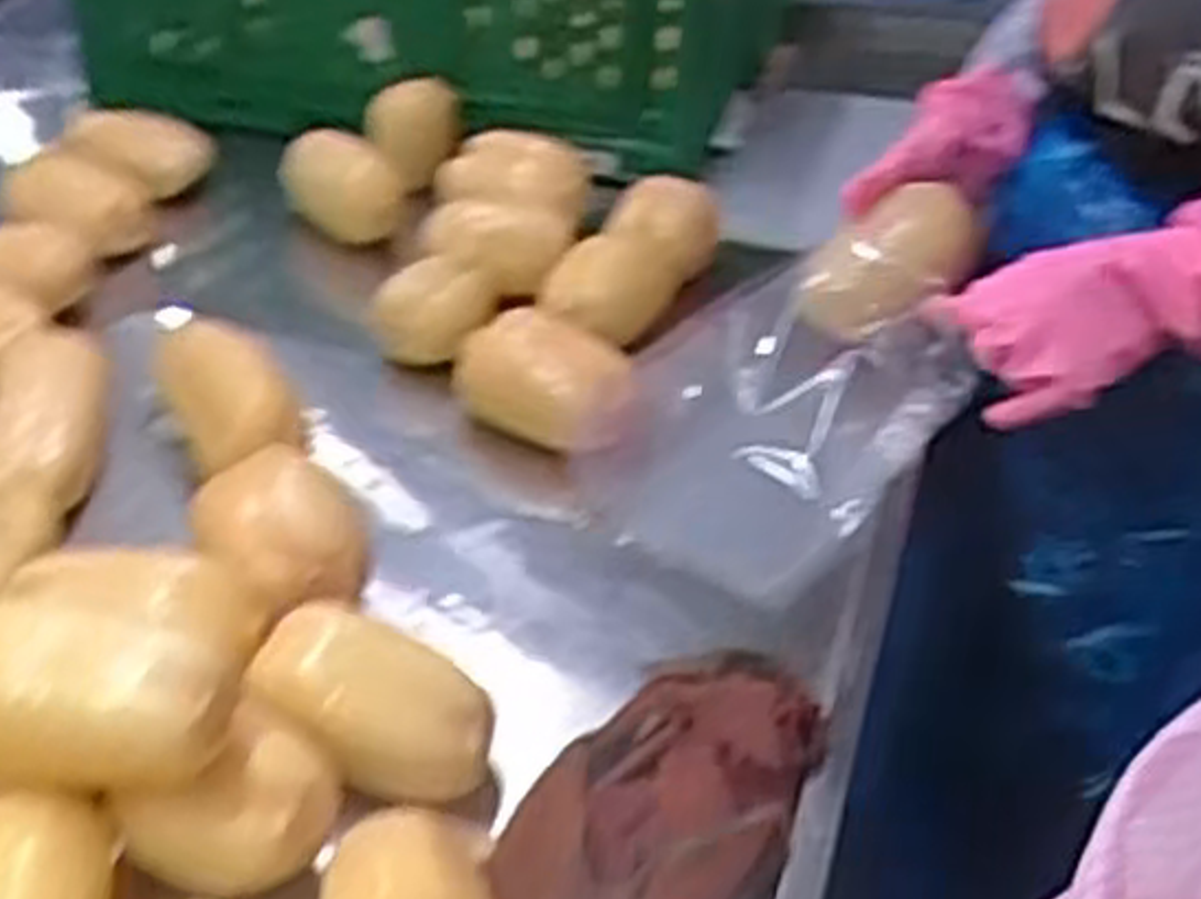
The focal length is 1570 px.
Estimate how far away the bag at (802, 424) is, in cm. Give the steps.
Edge pixels: (955, 193), (656, 560)
Physical size ≈ 31.0 cm
Size in pixels = √((955 - 656)² + (560 - 193)²) = 473 px
Distance = focal length × physical size / size in pixels = 1570 × 31.0 / 473 = 102.9 cm
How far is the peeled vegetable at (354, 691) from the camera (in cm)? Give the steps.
Edge pixels: (283, 616), (475, 792)
Physical size ≈ 13.4 cm
Size in pixels = √((475 - 283)² + (792 - 616)²) = 260 px
Distance = focal length × physical size / size in pixels = 1570 × 13.4 / 260 = 80.9 cm
